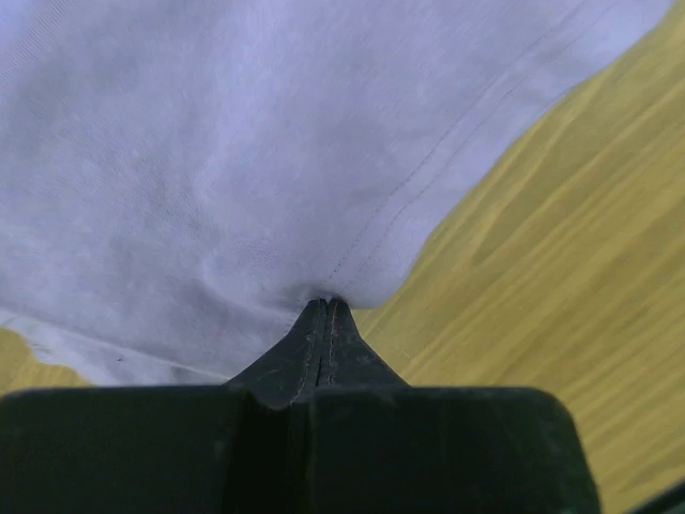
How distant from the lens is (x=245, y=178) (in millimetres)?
136

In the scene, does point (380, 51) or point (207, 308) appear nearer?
point (380, 51)

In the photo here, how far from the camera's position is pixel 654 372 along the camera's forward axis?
181 mm

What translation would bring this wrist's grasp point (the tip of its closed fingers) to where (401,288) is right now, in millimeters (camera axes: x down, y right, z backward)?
(-7, 27, -10)

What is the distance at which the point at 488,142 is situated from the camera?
0.134 m

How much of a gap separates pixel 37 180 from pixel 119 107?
3.9 centimetres

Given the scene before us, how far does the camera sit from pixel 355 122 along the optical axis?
12.8cm

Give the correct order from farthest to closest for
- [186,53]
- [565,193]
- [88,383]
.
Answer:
[88,383] > [565,193] > [186,53]

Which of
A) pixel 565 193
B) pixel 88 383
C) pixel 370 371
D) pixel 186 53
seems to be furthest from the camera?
pixel 88 383

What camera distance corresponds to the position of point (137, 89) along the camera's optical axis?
123mm

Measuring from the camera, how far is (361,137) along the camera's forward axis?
0.131 metres

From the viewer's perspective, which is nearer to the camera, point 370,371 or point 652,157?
point 370,371

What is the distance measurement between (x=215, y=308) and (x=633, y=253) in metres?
0.158

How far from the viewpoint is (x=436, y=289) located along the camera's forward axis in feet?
0.525

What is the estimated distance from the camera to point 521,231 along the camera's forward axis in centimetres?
14.9

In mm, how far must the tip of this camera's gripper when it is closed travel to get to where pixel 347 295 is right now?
12

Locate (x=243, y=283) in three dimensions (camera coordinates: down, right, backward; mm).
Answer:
(7, -38, -154)

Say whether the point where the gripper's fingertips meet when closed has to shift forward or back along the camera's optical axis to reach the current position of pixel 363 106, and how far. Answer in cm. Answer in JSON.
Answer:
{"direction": "back", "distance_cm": 2.4}

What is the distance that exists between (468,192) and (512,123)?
0.025 m

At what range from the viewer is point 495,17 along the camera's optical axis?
0.116 metres

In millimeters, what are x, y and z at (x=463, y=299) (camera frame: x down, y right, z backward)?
(14, 46, -162)

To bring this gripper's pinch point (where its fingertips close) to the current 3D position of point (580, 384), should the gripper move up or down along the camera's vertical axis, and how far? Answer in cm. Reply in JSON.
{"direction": "down", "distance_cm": 3.8}

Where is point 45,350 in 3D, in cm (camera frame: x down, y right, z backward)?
(3.6, -12.3, -17.0)

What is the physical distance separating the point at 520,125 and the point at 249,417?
0.415 ft

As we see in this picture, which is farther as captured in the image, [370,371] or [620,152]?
[620,152]

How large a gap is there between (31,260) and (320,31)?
12.7 centimetres

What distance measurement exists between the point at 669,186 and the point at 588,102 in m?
0.045
